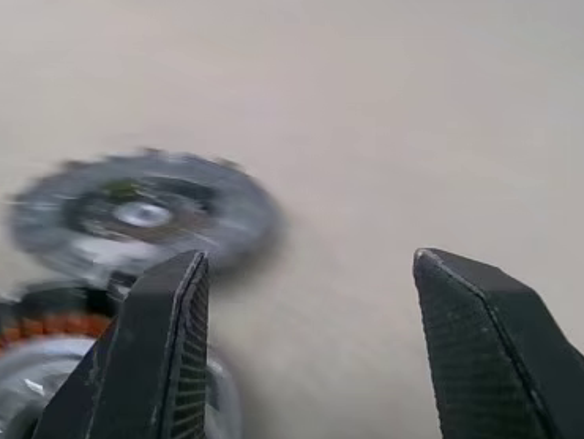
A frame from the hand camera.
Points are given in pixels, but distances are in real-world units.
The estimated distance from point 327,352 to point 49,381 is 8.3 cm.
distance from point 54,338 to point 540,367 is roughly 13.9 cm
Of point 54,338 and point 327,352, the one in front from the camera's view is point 54,338.
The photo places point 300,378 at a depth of 18.7 cm.
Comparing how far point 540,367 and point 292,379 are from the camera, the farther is point 292,379.
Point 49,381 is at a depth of 16.2 cm.
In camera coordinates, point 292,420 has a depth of 17.1 cm.
